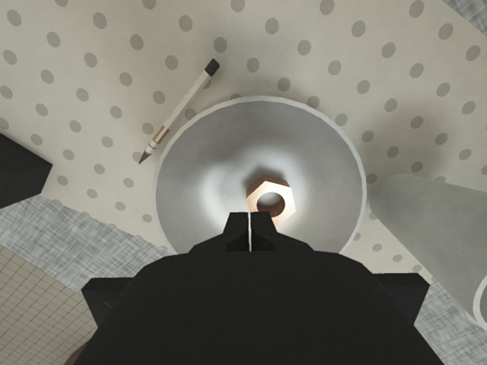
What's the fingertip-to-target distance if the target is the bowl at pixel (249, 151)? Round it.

3 inches.

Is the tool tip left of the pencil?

No.

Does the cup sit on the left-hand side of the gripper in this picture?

No.

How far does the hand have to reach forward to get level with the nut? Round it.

2 inches.

